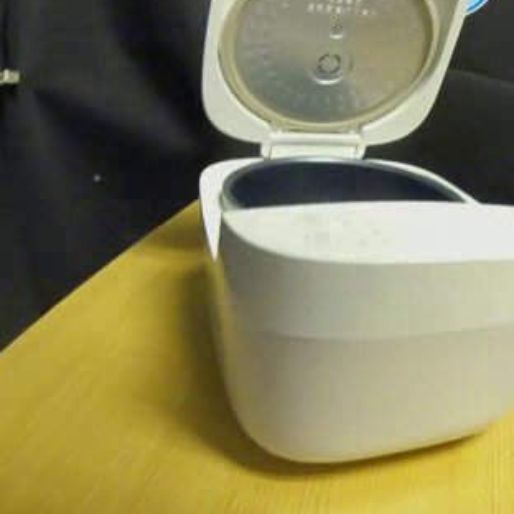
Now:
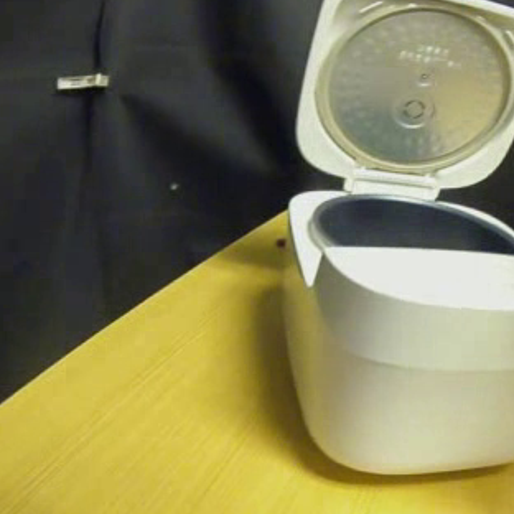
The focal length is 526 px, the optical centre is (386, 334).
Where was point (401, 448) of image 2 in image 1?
[343, 432]
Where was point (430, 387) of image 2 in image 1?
[367, 360]
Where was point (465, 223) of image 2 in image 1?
[394, 178]
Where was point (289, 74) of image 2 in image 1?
[197, 44]
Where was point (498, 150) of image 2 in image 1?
[424, 101]
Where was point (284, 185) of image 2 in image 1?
[203, 161]
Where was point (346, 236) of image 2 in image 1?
[257, 200]
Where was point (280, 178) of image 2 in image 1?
[201, 155]
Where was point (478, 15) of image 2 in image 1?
out of view
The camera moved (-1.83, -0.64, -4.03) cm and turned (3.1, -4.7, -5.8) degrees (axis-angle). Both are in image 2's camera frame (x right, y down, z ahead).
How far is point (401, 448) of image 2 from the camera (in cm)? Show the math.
Match in image 1: (343, 432)
Lens distortion: too large to triangulate
Estimated depth ≈ 35.7 cm
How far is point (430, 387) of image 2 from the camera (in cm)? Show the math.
Match in image 1: (367, 360)
Lens distortion: too large to triangulate
Estimated depth ≈ 32.3 cm
